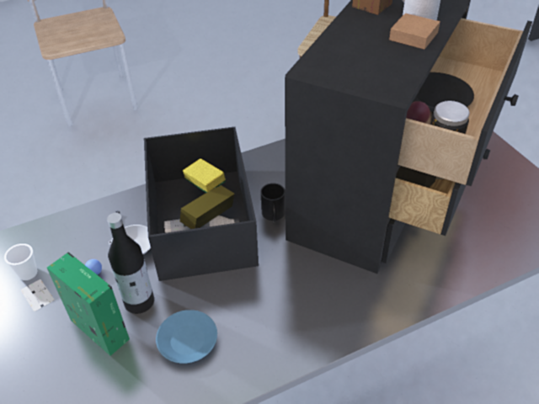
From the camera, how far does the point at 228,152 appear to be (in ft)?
5.749

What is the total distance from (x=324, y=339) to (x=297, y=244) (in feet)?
0.982

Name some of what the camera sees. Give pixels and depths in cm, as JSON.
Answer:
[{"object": "box", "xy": [414, 30], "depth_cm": 131.5}, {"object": "plate", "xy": [186, 336], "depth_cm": 140.0}]

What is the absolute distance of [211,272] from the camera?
1.534m

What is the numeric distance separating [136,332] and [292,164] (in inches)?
21.52

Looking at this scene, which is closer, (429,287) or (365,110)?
(365,110)

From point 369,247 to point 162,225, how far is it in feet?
1.902

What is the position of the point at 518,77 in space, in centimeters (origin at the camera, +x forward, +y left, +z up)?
(362.5, -151.9, 75.8)

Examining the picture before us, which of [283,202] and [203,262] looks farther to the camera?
[283,202]

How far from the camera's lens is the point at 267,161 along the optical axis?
184.5cm

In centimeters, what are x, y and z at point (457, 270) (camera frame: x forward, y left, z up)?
(152.5, -48.4, -17.6)

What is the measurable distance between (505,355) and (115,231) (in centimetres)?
168.7

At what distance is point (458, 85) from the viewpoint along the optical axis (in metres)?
1.477

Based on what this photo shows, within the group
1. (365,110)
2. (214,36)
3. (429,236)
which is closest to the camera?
(365,110)

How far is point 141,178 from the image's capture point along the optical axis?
3.056 meters

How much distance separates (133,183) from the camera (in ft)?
9.943

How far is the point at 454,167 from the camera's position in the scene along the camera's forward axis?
123.0 cm

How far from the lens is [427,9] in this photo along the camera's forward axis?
1357mm
